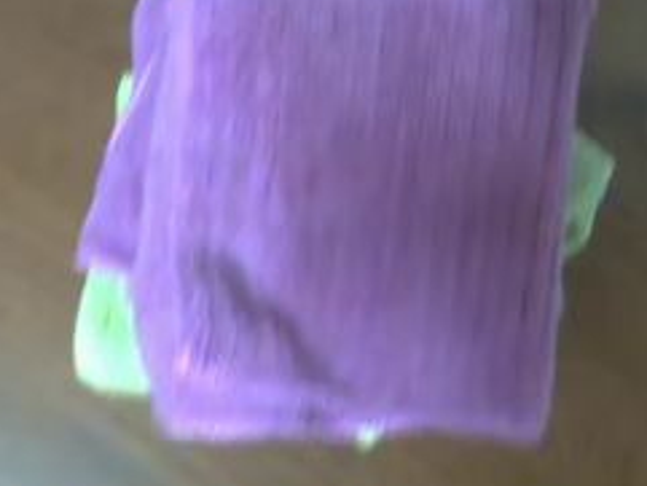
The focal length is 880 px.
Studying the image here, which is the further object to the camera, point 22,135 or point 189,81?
point 22,135

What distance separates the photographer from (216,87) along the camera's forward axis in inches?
11.05

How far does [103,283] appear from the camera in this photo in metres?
0.323

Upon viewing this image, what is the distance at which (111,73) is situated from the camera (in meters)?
0.385

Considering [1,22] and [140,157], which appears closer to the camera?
[140,157]

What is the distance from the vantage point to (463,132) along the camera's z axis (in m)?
0.280

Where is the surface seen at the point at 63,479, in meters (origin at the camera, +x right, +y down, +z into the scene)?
(-0.110, 0.100, 0.353)

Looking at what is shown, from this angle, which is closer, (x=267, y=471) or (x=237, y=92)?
(x=237, y=92)

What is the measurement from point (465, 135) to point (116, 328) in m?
0.144

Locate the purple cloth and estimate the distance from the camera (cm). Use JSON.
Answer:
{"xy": [369, 178], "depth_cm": 28.2}

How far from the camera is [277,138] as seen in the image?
28.2 centimetres

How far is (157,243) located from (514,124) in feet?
0.383

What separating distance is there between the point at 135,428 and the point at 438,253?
0.521ft

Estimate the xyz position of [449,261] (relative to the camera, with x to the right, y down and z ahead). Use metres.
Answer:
(0.038, 0.006, 0.281)

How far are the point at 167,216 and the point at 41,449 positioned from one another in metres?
0.140

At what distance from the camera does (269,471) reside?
368 mm

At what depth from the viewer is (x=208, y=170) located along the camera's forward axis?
0.918ft

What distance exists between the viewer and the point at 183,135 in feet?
0.920
